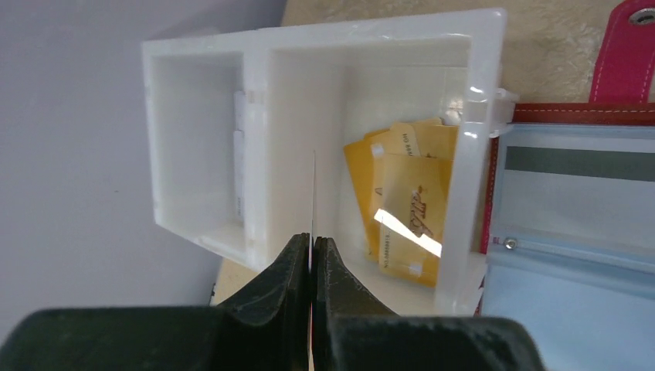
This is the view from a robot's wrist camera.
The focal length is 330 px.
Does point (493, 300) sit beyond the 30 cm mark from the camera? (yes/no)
No.
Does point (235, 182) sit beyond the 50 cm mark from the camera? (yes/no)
No.
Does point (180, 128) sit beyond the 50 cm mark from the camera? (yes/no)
No.
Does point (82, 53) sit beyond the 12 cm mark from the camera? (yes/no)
Yes.
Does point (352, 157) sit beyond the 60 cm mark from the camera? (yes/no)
No.
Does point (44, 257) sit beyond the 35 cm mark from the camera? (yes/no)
No.
